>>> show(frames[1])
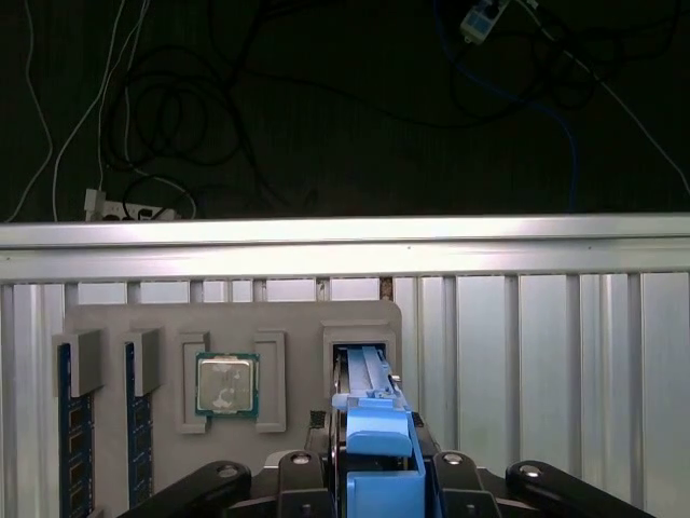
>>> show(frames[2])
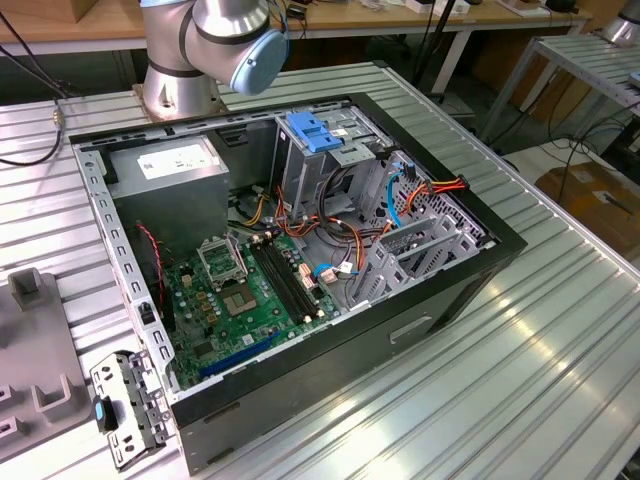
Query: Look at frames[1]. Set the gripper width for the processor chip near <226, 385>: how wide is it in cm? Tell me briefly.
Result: About 3.7 centimeters.
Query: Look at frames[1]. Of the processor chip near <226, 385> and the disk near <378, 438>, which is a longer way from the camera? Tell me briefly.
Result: The processor chip is further.
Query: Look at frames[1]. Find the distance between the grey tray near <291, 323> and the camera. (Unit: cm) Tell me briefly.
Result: About 26.1 centimeters.
